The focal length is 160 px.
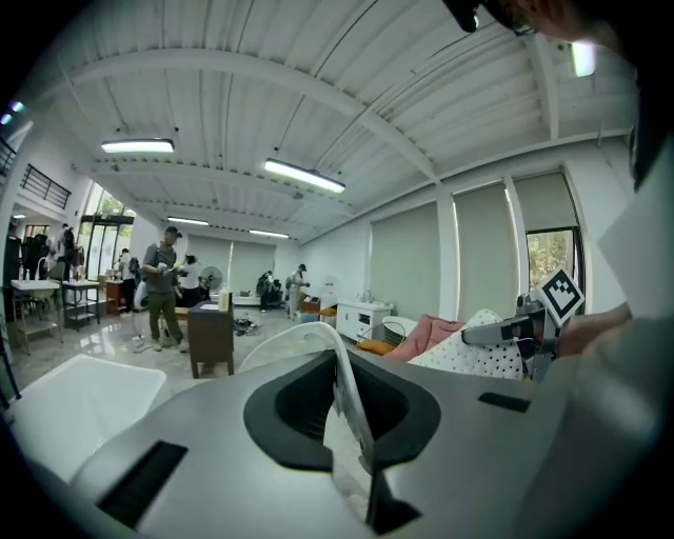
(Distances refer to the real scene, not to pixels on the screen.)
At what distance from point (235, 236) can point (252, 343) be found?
3.683 metres

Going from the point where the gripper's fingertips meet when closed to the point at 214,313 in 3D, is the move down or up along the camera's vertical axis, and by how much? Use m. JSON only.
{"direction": "down", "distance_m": 0.415}

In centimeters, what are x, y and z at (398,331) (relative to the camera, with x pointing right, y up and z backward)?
(73.6, -74.0, -176.9)

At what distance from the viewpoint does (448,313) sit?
6.430ft

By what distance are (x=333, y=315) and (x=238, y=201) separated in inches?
137.31

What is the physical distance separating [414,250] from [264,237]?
4529mm

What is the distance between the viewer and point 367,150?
185.2 cm

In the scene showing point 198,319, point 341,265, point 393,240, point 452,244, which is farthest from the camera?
point 341,265

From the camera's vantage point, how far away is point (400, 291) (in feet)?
9.022

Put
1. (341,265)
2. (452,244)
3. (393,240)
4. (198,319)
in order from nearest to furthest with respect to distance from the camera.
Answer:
(198,319) < (452,244) < (393,240) < (341,265)

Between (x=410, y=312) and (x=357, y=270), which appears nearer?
(x=410, y=312)

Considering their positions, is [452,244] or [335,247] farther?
[335,247]

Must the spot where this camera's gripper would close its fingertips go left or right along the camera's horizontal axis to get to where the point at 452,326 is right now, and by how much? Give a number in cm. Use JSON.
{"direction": "right", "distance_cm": 110.2}

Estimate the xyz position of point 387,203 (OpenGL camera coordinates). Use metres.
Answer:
(1.033, 1.348, -3.082)

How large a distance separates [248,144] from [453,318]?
3719mm

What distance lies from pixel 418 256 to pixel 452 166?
147.9 centimetres

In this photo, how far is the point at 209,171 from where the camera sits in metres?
2.039

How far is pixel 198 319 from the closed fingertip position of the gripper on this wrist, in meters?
1.962

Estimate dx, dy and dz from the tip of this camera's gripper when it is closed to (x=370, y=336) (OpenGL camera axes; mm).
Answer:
(538, -1048, -2367)

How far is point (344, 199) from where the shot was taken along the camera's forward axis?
327.6 cm

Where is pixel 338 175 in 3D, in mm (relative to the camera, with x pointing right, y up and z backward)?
(31, 1579, -2467)

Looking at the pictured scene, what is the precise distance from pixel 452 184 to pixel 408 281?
1757 millimetres

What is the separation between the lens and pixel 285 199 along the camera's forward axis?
335.7cm

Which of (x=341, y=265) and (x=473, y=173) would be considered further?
(x=341, y=265)

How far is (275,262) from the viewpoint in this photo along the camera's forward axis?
5.220 m

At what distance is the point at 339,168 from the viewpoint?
2.303 metres

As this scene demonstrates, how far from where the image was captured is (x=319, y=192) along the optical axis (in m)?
3.012
